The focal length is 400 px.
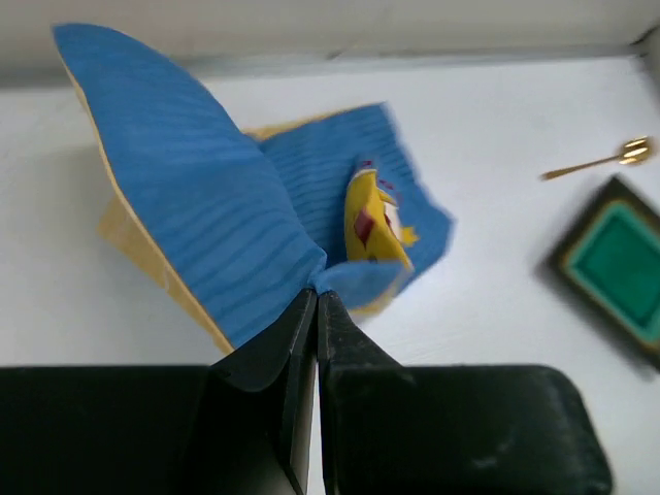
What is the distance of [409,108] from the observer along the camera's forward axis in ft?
1.839

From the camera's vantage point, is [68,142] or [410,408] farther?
[68,142]

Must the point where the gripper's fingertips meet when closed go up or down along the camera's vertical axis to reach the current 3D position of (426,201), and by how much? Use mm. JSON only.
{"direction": "up", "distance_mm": 82}

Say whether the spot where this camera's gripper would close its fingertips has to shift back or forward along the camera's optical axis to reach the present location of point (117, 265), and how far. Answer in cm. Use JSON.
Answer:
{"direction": "forward", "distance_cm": 27.3}

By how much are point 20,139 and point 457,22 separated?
59.8 cm

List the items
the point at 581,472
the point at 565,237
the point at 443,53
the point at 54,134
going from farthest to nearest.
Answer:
the point at 443,53, the point at 565,237, the point at 54,134, the point at 581,472

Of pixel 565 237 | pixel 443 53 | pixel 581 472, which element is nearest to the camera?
pixel 581 472

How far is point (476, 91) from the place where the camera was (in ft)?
1.958

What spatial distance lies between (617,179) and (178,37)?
25.05 inches

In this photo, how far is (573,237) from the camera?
54.0 centimetres

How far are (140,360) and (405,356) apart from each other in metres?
0.280

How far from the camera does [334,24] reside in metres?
0.546

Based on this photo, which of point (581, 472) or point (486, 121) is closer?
point (581, 472)

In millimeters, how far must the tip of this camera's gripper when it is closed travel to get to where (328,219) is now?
323

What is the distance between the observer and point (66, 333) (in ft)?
1.293

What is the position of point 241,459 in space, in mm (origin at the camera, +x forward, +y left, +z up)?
(45, 10, -23)

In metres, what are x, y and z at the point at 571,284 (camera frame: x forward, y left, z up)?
(0.525, -0.313, -0.040)

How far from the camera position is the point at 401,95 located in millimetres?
564

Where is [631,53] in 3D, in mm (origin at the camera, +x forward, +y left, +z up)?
(699, -522, 350)

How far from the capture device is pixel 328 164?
1.614 feet

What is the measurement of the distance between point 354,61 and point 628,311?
19.71 inches

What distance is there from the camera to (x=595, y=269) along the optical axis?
53.2cm

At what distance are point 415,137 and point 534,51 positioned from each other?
0.971 feet

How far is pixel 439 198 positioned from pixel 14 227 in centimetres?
48.4

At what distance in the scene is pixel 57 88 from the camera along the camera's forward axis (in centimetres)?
47.0

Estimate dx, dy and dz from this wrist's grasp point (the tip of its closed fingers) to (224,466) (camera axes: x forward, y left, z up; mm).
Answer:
(-111, 4, -4)
